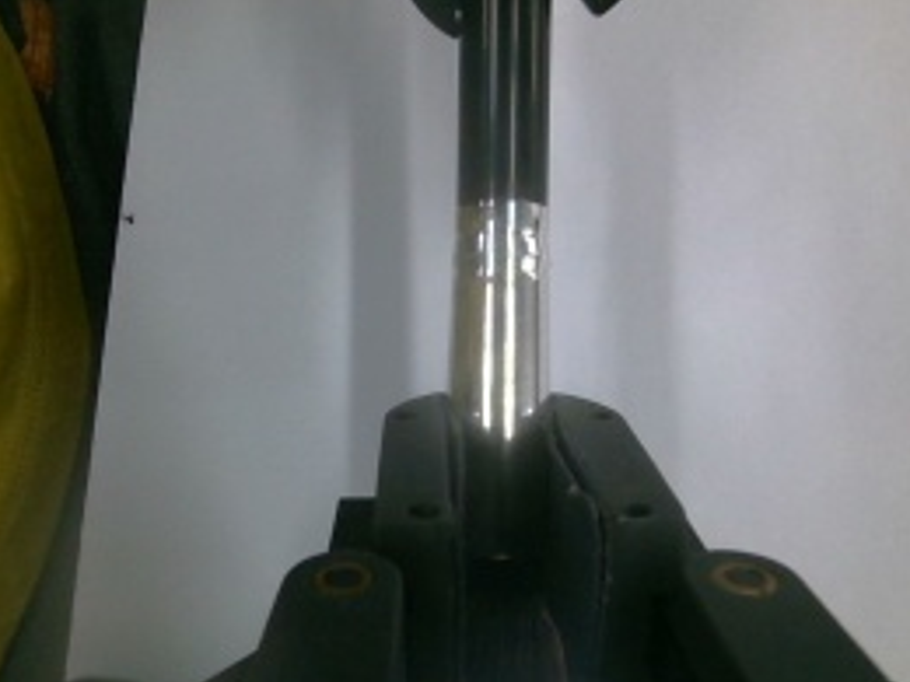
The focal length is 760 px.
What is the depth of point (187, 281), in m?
0.16
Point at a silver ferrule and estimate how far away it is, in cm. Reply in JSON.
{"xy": [498, 368], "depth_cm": 8.6}
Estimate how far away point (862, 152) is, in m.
0.17
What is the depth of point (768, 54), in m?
0.17
